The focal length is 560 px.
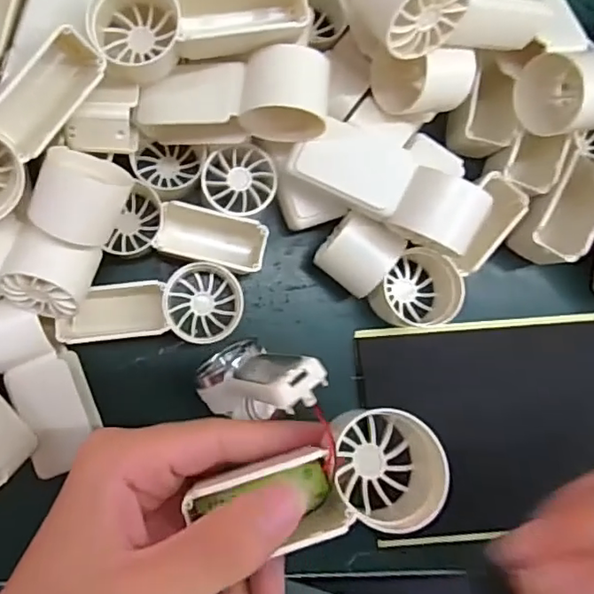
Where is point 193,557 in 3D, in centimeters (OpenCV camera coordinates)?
(-3.5, 8.1, 18.7)

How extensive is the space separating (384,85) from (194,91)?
0.10 metres

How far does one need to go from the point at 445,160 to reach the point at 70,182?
19.7 cm

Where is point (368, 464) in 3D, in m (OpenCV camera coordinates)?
(0.025, 0.064, 0.244)

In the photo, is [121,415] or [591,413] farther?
[591,413]

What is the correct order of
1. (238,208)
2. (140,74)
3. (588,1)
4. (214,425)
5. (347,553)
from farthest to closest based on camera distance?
(588,1) → (347,553) → (238,208) → (140,74) → (214,425)

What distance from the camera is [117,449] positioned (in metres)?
0.20

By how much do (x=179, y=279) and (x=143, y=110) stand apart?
95 millimetres

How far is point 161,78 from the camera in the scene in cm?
25.1

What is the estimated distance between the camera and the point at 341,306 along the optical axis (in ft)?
1.07

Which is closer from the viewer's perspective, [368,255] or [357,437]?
[357,437]

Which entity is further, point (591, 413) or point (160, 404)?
point (591, 413)

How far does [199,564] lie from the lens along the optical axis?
18.7cm

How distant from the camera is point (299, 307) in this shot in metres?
0.32

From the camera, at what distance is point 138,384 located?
0.30 metres

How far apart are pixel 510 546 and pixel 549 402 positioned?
277mm

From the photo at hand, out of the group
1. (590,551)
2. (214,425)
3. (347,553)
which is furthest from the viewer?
(347,553)

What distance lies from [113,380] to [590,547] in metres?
0.21

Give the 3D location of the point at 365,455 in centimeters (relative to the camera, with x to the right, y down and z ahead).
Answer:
(2.4, 6.1, 24.4)

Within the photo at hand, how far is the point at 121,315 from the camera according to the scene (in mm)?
312

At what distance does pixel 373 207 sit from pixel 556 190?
106 mm

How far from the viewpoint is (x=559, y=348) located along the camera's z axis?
0.43 m

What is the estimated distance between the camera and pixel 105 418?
0.29 metres
